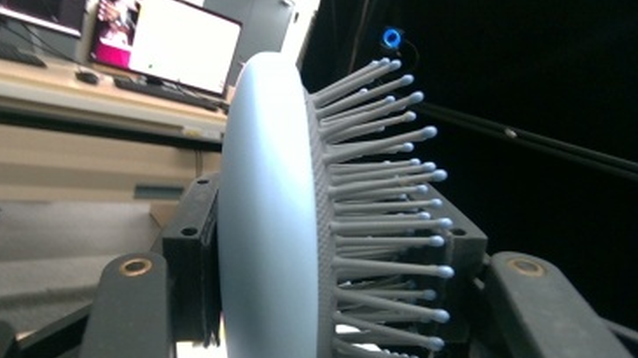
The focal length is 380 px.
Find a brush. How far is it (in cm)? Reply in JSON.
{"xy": [301, 301], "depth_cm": 7.1}
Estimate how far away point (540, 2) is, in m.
1.050
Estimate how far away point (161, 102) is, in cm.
149.0
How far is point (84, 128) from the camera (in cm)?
98.7
